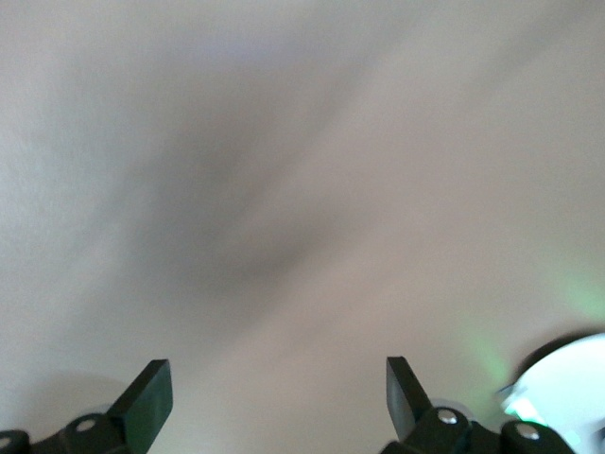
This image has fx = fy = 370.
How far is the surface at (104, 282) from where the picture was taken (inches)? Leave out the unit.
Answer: 11.6
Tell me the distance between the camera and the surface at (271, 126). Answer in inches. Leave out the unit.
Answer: 9.4
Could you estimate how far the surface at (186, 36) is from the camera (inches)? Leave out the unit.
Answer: 7.9
